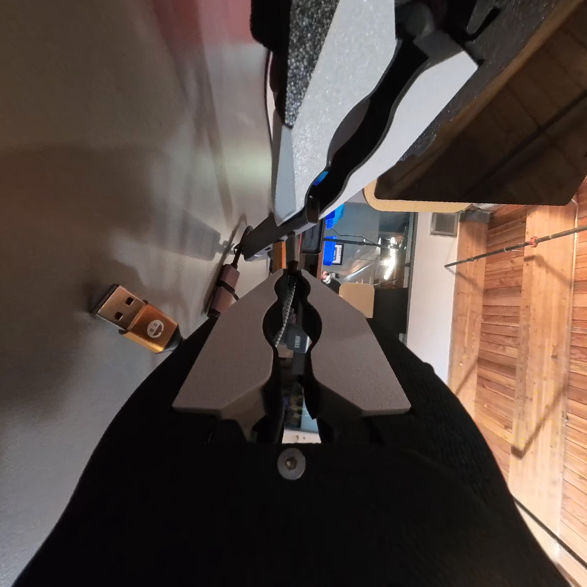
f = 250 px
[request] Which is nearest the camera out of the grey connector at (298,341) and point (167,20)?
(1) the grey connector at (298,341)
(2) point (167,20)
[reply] (2) point (167,20)
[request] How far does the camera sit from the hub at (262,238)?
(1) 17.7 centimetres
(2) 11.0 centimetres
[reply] (1) 17.7 centimetres
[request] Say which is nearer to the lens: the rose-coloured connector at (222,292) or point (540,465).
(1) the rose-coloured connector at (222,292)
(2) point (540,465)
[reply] (1) the rose-coloured connector at (222,292)
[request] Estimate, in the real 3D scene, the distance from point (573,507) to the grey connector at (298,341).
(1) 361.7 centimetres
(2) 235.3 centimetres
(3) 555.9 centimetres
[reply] (1) 361.7 centimetres
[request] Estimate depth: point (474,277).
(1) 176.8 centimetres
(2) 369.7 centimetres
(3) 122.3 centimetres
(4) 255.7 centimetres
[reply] (2) 369.7 centimetres
